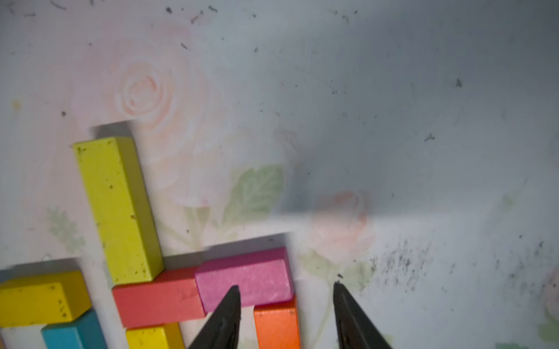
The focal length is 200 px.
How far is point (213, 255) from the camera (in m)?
0.141
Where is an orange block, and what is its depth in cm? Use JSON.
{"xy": [276, 320], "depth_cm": 12.8}
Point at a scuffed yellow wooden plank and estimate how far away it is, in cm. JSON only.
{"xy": [107, 156], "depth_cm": 11.9}
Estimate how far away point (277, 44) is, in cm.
11.7
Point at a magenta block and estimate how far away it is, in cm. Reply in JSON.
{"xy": [261, 273], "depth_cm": 12.5}
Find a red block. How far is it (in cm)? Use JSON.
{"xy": [164, 301], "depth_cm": 13.3}
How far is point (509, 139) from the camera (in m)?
0.118
